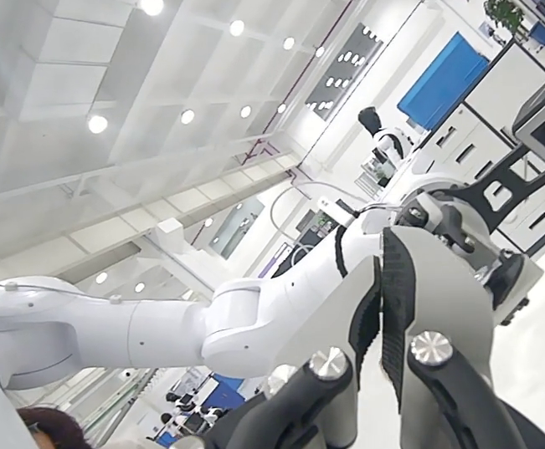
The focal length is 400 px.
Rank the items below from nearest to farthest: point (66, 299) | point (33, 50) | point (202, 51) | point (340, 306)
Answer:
point (340, 306), point (66, 299), point (33, 50), point (202, 51)

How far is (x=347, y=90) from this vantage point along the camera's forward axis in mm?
5715

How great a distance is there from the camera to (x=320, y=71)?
5865 mm

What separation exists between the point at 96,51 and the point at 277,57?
8.536ft

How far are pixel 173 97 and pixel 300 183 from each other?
187.6cm

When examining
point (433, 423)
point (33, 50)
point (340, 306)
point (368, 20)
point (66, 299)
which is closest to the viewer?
point (433, 423)

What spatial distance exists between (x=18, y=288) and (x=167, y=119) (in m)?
4.576

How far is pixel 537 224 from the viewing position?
5.269ft

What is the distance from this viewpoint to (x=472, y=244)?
0.678 feet

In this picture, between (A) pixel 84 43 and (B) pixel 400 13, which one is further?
(B) pixel 400 13

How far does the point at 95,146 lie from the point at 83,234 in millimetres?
1057

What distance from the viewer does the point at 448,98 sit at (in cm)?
193.3

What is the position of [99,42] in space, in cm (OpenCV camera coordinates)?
(-135.2, -145.1, 356.4)

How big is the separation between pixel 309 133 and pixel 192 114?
66.46 inches

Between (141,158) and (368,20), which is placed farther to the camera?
(368,20)

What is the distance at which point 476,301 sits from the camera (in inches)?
3.51

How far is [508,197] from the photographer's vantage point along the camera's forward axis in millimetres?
264

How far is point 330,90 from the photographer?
5836mm

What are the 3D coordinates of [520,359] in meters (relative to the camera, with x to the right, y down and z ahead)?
(0.269, 0.146, 0.387)

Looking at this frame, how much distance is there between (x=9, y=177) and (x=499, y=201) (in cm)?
438.7

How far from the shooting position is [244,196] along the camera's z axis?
6.074 metres

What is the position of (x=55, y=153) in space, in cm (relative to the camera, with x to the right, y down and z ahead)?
(-194.7, -64.7, 411.1)

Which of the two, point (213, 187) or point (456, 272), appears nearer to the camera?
point (456, 272)
